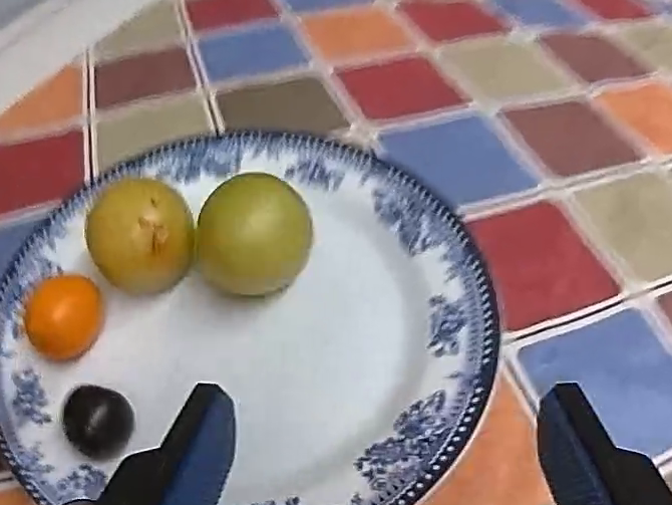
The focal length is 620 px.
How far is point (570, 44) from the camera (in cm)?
42.3
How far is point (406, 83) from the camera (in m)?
0.376
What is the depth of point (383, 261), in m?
0.269
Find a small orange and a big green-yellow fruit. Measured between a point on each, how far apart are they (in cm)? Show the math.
Small orange: at (62, 306), depth ≈ 21.7 cm
Big green-yellow fruit: at (257, 233), depth ≈ 23.0 cm
Offset in the image plane ≈ 8.3 cm
Depth offset = 23.0 - 21.7 = 1.3 cm
Distance = √(offset in the image plane² + depth offset²) = √(8.3² + 1.3²) = 8.4 cm
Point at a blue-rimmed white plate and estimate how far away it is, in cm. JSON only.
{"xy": [357, 379], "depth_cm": 23.1}
